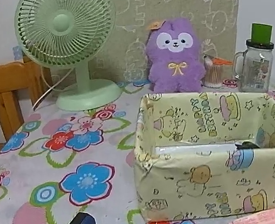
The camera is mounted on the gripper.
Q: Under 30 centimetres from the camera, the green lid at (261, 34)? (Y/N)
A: N
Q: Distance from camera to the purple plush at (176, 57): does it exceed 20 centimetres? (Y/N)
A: Y
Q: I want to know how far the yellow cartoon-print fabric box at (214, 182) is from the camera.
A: Roughly 23 centimetres.
